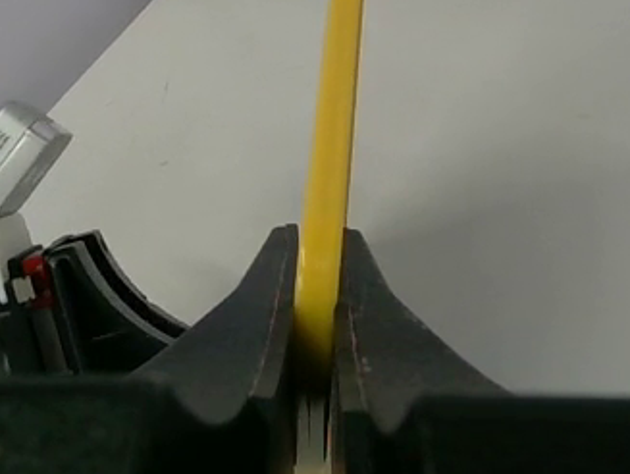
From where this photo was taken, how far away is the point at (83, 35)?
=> Looks like 87.3 cm.
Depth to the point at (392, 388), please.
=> Close to 7.7 cm.
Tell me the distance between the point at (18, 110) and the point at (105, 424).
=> Estimated: 28.3 cm.
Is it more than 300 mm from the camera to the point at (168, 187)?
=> Yes.
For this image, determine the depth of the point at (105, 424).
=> I'd say 3.4 cm.
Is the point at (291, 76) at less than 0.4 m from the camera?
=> No.
